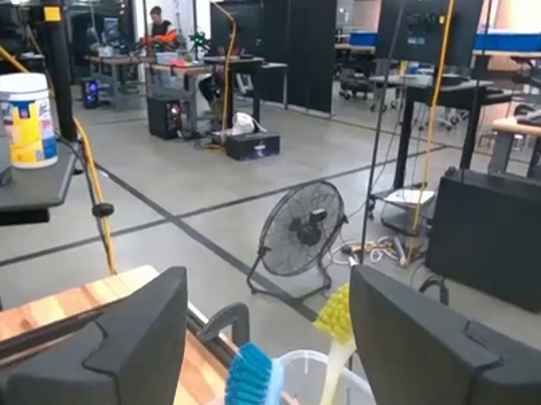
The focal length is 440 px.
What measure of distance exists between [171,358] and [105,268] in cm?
253.5

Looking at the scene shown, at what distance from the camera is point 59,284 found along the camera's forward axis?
2234mm

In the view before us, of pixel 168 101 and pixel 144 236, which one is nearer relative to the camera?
pixel 144 236

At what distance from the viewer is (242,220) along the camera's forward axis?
3.111 metres

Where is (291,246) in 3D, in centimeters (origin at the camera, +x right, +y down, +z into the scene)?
(10.2, 22.2, 221.8)

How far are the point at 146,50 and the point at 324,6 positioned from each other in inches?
88.41

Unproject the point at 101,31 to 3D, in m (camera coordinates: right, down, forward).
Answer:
(-2.263, -2.286, 5.628)

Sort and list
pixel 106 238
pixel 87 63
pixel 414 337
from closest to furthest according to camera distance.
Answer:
pixel 414 337
pixel 106 238
pixel 87 63

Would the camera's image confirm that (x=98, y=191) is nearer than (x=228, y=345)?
No

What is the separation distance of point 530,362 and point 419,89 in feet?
9.023

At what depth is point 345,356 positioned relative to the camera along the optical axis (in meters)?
0.421

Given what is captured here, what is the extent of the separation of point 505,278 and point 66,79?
2.197 m

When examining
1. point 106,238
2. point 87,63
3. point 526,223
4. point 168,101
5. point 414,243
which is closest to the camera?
point 106,238

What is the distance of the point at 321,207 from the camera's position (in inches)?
86.96

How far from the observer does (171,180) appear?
3.825 metres

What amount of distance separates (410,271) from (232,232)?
1.132 m

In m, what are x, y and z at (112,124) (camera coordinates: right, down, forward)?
(-2.148, -1.061, 5.714)

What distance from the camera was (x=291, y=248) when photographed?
7.299 ft

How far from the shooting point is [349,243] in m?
2.804

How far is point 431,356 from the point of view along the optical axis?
2.89 inches

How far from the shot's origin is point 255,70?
14.956 ft

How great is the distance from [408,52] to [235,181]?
1772 mm

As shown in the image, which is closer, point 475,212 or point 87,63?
point 475,212
